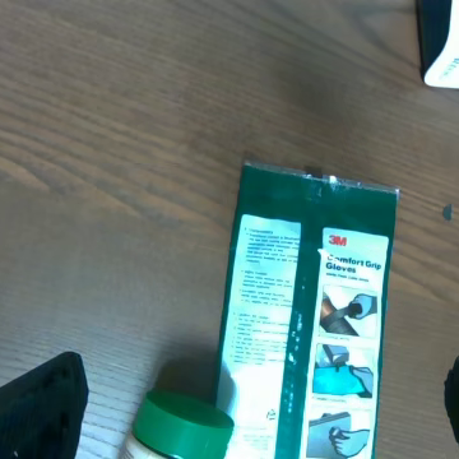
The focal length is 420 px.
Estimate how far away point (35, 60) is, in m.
0.335
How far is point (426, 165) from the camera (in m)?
0.388
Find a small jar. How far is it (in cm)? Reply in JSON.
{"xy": [181, 427], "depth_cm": 25.4}
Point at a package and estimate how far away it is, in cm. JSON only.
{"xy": [315, 222], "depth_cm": 35.3}
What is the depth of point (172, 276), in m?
0.330
